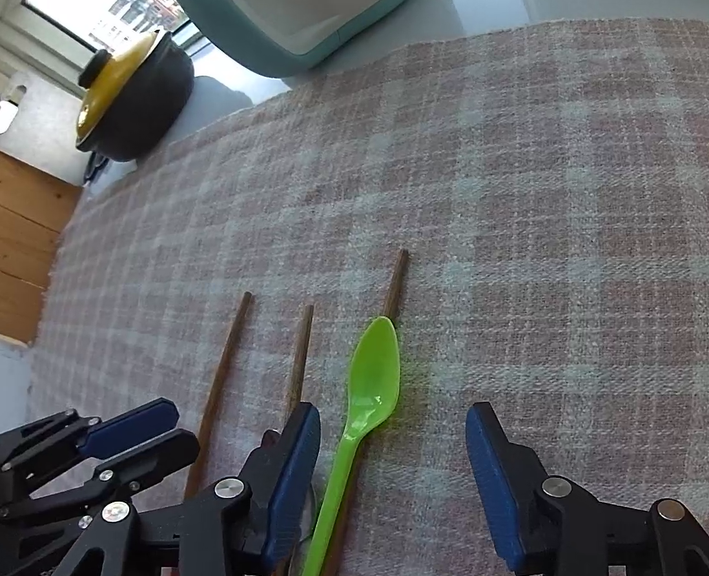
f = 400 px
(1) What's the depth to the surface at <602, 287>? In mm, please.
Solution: Roughly 117 millimeters
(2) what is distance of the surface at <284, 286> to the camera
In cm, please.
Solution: Roughly 19.5 centimeters
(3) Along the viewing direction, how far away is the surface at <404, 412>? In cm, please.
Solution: Roughly 14.2 centimeters
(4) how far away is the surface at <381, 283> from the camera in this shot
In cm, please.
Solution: Roughly 16.5 centimeters
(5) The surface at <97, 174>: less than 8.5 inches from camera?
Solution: No
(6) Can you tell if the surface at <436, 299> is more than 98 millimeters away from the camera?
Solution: Yes
